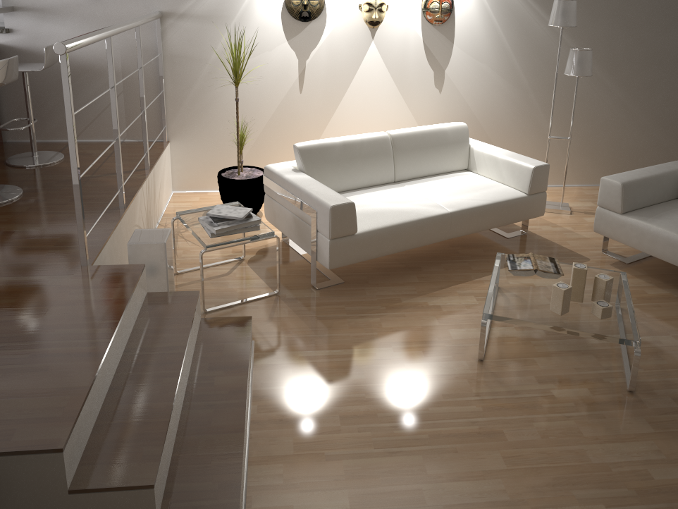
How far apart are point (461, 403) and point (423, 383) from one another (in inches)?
7.9

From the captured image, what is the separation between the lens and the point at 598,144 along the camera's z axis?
5437 millimetres

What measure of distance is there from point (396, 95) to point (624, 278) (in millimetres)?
2446

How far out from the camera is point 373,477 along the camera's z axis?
8.09ft

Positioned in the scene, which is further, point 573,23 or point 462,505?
point 573,23

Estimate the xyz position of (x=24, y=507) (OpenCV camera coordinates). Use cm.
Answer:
(-94, 74, 200)

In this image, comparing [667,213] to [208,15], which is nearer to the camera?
[667,213]

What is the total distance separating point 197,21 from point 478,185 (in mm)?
2516

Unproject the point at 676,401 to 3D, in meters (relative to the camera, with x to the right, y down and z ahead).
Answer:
(1.51, 0.64, 2.89)

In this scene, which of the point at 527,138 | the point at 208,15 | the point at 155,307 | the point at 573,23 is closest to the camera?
the point at 155,307

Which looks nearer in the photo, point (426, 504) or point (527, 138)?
point (426, 504)

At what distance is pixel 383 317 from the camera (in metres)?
3.48

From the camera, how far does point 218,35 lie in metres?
4.71

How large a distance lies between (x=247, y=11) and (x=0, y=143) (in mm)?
2204

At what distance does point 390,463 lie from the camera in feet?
8.30

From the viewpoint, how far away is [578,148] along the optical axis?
543 centimetres

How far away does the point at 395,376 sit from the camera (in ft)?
9.89

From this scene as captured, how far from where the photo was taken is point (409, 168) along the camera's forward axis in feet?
14.4

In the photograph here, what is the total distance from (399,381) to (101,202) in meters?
2.07

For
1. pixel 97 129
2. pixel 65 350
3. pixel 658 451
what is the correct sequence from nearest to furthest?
pixel 65 350 → pixel 658 451 → pixel 97 129

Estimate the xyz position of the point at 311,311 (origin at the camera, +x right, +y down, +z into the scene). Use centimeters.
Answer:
(-15, 31, 353)

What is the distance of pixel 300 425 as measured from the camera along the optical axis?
2.71 m

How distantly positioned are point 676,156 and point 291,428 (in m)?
4.65
